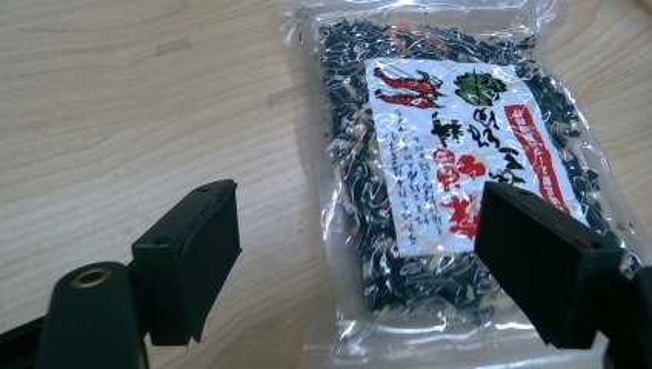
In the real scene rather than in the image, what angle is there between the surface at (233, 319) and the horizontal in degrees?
0
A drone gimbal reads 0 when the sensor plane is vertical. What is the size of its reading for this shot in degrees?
63
